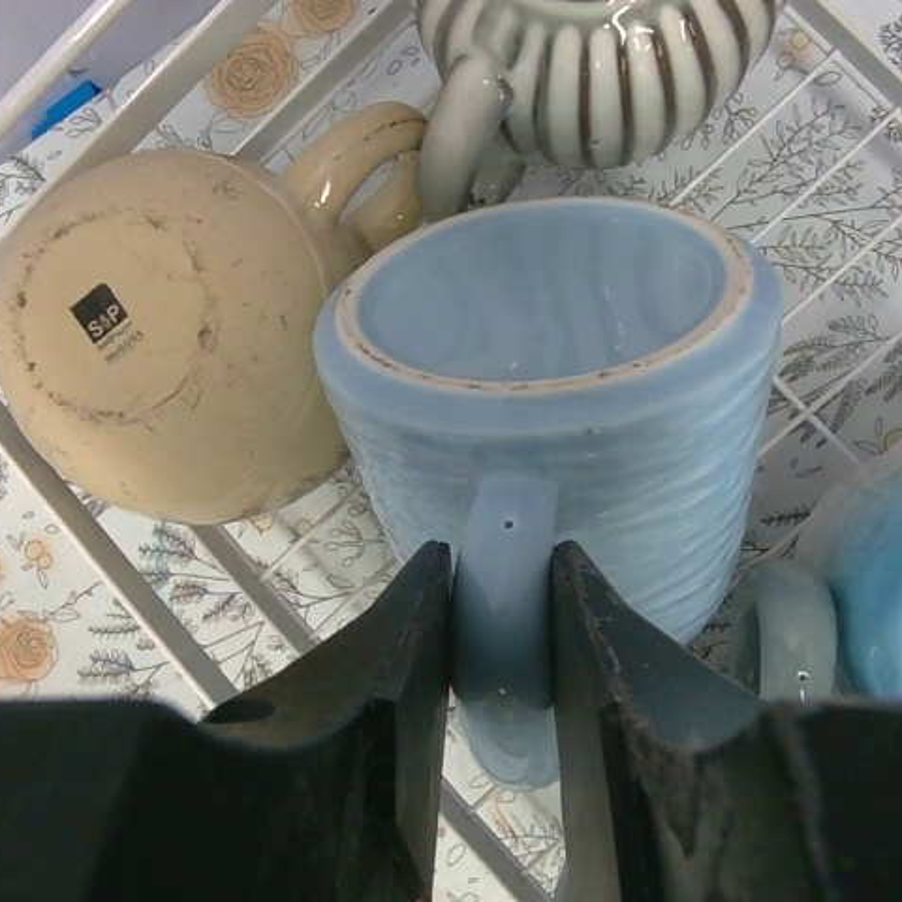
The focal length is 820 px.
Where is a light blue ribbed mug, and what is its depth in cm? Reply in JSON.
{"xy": [549, 339], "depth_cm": 19.0}
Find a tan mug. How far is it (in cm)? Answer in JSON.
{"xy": [179, 258], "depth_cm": 18.6}
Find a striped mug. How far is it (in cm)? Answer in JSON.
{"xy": [583, 83], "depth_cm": 19.7}
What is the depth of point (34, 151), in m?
0.336
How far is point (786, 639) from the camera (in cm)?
19.1
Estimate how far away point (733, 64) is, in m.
0.203
